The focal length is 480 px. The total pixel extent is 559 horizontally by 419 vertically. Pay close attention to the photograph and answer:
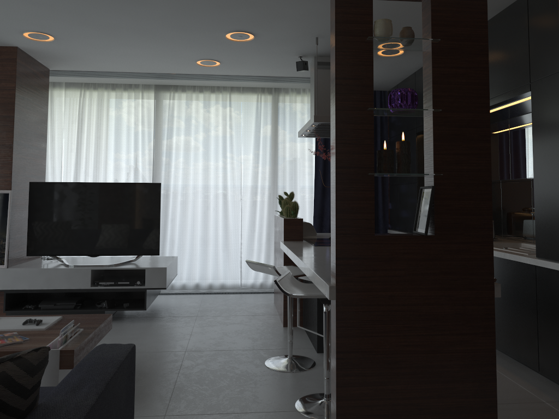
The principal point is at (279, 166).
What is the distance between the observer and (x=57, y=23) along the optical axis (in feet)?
12.9

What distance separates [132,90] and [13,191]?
2.11 meters

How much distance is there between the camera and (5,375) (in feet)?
4.48

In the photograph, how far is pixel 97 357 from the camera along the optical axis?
190cm

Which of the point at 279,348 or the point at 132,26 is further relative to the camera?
the point at 132,26

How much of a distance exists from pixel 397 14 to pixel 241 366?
2.81 m

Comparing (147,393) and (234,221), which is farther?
(234,221)

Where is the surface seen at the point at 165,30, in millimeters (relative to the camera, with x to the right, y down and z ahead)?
(-963, -1148, 4060)

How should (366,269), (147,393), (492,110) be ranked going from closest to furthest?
1. (366,269)
2. (147,393)
3. (492,110)

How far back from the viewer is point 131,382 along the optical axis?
2.05m

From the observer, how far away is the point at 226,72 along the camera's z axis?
17.8 feet

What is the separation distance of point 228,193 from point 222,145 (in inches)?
24.1

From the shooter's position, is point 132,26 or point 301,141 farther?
point 301,141

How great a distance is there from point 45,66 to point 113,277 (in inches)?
94.8

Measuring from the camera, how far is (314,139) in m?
6.24

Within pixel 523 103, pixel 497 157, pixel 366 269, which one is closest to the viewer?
pixel 366 269

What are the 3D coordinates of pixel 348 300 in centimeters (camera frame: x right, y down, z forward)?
(30, 59, 211)

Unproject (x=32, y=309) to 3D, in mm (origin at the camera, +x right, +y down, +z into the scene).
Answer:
(-2228, 1292, 4350)

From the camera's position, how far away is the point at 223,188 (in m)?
6.04

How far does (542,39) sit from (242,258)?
4.14 meters

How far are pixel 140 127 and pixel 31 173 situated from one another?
153cm

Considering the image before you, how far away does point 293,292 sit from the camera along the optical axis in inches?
103

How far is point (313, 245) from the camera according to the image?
3.93 m
